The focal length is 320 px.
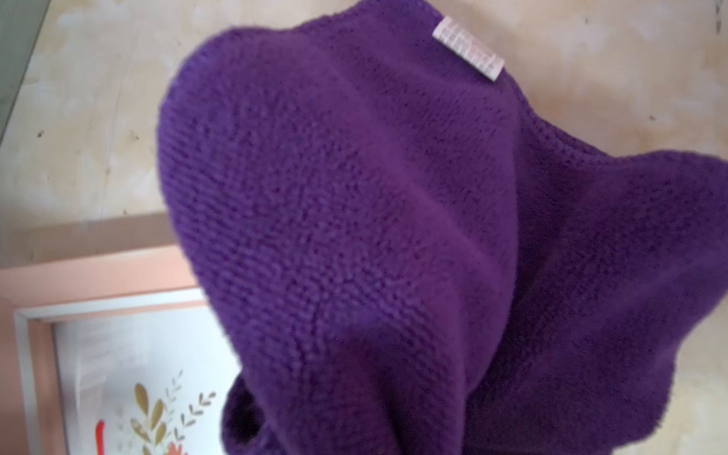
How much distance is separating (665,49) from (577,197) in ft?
0.242

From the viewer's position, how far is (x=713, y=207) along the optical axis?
6.7 cm

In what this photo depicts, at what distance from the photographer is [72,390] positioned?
0.165m

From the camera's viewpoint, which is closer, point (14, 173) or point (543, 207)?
point (543, 207)

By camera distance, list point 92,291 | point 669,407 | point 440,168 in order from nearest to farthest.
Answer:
point 440,168 → point 669,407 → point 92,291

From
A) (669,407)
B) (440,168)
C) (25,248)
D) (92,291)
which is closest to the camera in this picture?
(440,168)

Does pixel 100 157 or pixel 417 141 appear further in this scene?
pixel 100 157

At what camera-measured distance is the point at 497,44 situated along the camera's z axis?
0.126 meters

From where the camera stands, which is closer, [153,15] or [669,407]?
[669,407]

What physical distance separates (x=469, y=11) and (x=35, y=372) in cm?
24.7

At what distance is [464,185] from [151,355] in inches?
5.96

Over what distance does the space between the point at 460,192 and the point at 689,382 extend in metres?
0.115

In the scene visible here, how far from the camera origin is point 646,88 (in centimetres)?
11.2

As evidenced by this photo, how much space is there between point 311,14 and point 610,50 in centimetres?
12.1

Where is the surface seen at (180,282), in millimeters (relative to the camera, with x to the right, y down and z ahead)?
(-77, 22, 144)

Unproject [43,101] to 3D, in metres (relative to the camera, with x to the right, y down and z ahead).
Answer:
(-0.157, -0.057, 0.177)

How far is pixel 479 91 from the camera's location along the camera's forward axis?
97 mm

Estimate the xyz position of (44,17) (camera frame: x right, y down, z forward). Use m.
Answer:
(-0.155, -0.095, 0.178)

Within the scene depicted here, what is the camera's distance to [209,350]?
142 mm

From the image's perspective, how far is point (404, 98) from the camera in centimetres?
9.0

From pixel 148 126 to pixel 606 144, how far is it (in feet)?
0.650

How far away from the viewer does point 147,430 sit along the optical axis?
14.8 cm

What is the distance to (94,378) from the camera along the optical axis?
0.524 ft
